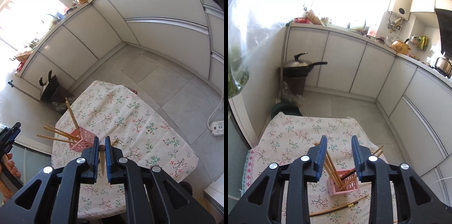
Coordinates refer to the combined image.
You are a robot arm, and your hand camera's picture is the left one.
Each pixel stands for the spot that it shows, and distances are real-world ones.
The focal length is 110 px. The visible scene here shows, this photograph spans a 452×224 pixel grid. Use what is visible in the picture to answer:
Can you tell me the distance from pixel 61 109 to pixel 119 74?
2.234 feet

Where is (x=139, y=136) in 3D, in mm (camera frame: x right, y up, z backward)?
(92, -80, -340)

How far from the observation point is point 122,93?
477 mm

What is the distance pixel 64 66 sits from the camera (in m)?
1.084

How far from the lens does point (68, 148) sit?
1.674 feet

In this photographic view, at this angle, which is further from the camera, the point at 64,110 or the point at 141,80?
the point at 64,110

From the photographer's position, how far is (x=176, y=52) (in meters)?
0.522

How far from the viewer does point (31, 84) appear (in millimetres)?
1017

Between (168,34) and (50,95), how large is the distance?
1.159 meters

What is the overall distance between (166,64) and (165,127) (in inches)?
26.29

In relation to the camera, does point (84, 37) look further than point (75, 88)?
No

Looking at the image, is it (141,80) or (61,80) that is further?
(61,80)

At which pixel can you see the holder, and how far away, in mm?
(81, 140), 339 mm

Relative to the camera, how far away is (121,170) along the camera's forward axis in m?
0.069

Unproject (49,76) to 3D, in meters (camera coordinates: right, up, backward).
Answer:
(-0.539, 0.322, -0.775)

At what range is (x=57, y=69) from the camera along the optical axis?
3.512ft

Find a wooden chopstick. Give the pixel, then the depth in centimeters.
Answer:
(102, 160), 12.3 centimeters

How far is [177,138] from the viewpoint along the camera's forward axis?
273 mm

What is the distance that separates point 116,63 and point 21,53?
146.0 centimetres
